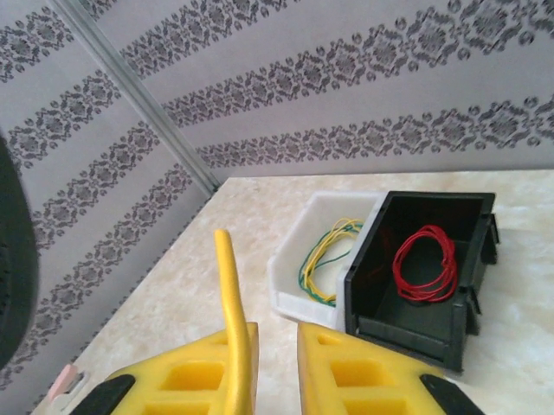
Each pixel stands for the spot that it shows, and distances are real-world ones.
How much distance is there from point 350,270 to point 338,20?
1.059ft

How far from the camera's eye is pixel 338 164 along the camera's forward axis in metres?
0.646

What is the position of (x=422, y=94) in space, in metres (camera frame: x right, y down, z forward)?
(0.197, -0.158, 0.458)

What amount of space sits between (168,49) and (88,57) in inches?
8.08

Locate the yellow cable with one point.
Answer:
[227,285]

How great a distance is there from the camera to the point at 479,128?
451 millimetres

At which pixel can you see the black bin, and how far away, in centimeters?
[398,333], 33.9 centimeters

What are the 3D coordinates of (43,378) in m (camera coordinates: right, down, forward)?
(-0.478, 0.343, 0.690)

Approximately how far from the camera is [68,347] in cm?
72.1

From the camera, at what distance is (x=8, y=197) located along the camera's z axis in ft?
0.318

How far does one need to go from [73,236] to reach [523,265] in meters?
0.785

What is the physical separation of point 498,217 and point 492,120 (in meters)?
0.125

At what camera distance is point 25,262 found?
108 millimetres

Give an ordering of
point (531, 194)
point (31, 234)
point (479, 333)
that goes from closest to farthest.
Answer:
1. point (31, 234)
2. point (479, 333)
3. point (531, 194)

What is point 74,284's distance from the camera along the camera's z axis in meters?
0.724

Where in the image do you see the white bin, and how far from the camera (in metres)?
(290,294), 0.467 metres

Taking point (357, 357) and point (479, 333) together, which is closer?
point (357, 357)

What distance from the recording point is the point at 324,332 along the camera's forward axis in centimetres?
8.3

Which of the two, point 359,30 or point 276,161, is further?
point 276,161

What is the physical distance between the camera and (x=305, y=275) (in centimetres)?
47.0
